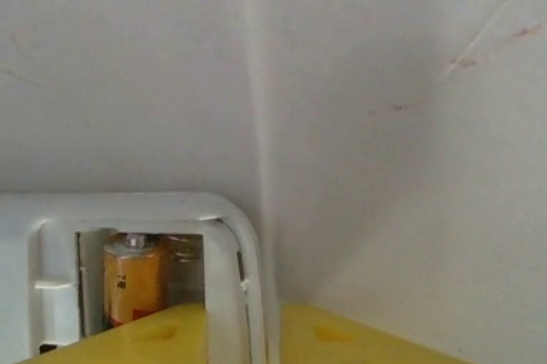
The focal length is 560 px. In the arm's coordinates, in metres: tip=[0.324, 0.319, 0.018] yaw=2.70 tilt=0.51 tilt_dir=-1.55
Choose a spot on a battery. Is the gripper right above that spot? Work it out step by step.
Battery: at (133, 256)
Where the gripper would land: (245, 328)
Offset right in the picture ≈ -0.015 m
Offset up in the picture ≈ 0.014 m
Picture right, in the arm's axes = (cos(yaw), sin(yaw)) = (cos(2.70), sin(2.70)) = (-0.904, 0.427)
Picture up, in the arm's axes = (-sin(yaw), cos(yaw)) = (-0.427, -0.904)
Move = offset right * picture right + offset up * picture up = -0.015 * (-0.904, 0.427) + 0.014 * (-0.427, -0.904) = (0.008, -0.019) m
New position = tip + move = (0.324, 0.319) + (0.008, -0.019) = (0.332, 0.300) m
Distance to move = sqrt(0.008^2 + (-0.019)^2) = 0.021 m
Lined up (within 0.02 m)? 0.021 >= 0.02, so no
